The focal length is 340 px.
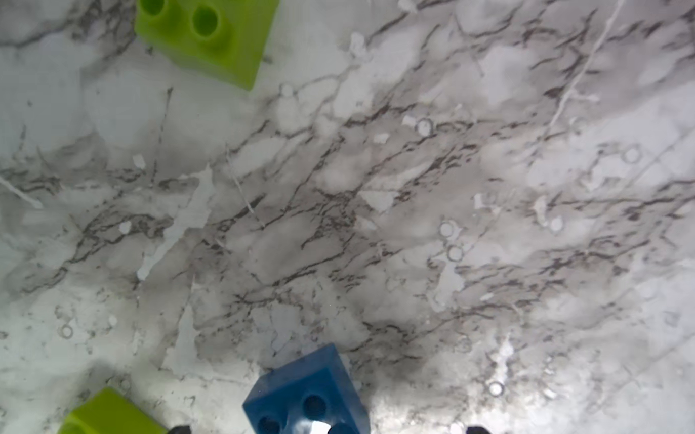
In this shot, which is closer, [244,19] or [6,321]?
[244,19]

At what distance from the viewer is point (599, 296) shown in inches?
4.41

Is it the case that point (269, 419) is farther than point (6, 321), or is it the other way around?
point (6, 321)

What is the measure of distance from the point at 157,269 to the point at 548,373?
0.453 ft

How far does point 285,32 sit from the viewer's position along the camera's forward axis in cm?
11.3

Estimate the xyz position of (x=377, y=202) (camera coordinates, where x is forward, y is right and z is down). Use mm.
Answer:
(113, 9, -4)

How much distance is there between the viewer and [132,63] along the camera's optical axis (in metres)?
0.114

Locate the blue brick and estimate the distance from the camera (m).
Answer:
(305, 417), 0.094 m

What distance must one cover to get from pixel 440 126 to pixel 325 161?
0.037 m

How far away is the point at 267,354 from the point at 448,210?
77 millimetres

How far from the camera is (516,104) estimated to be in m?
0.111

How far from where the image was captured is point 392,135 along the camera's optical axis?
0.369ft

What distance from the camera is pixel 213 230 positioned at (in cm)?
11.5

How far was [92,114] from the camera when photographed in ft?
0.378

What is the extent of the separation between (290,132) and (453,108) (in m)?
0.052

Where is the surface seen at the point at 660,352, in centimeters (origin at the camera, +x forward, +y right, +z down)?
(11.2, 9.8, 4.1)

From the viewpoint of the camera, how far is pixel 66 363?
119 millimetres
